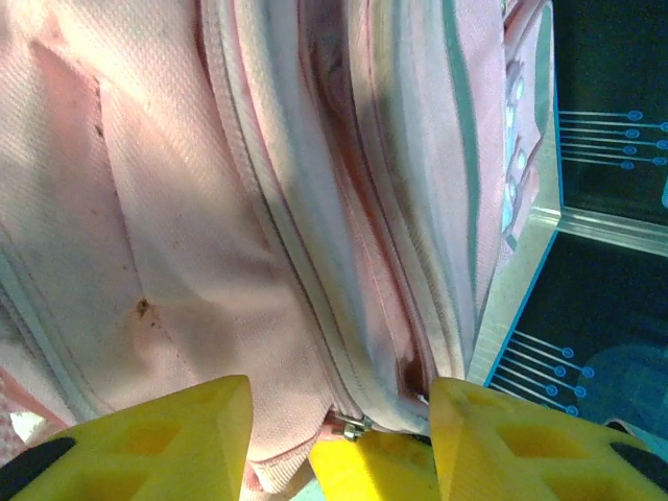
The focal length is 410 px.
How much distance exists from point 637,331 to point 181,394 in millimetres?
838

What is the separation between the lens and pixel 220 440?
7.2 centimetres

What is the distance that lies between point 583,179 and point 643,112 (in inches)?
7.20

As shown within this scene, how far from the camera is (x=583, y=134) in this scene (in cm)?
63.6

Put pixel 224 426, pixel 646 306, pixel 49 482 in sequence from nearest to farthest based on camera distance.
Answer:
pixel 49 482 → pixel 224 426 → pixel 646 306

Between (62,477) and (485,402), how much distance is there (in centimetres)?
6.9

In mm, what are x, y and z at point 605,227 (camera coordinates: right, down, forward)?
(527, -44, 779)

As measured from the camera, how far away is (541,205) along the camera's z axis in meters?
0.67

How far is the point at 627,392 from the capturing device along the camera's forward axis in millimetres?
662

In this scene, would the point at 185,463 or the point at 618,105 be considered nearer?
the point at 185,463

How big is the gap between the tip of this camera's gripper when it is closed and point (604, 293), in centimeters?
82.6

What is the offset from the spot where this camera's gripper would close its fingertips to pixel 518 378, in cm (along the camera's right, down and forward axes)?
(33.9, 20.3, 65.1)

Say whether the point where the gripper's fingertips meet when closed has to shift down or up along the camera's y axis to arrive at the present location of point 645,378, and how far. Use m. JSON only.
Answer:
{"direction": "down", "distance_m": 0.177}

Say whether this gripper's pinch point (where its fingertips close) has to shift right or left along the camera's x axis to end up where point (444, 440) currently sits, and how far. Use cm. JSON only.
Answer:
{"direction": "right", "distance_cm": 2.1}

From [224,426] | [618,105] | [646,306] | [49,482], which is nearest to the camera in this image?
[49,482]

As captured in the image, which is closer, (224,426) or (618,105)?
(224,426)

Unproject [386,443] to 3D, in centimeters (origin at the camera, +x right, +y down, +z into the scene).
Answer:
(2.0, 7.3, 15.2)

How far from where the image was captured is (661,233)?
729mm

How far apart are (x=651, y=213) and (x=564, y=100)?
29.6 cm

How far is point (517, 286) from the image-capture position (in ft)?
2.27

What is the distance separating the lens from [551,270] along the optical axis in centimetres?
80.8

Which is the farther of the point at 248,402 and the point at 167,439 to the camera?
the point at 248,402

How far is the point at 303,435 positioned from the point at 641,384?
755 millimetres

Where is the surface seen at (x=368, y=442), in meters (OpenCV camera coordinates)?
(0.013, 0.072, 0.151)

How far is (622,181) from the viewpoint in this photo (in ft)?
2.24

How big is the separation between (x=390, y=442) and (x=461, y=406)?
0.09 meters

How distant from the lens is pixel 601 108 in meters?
0.58
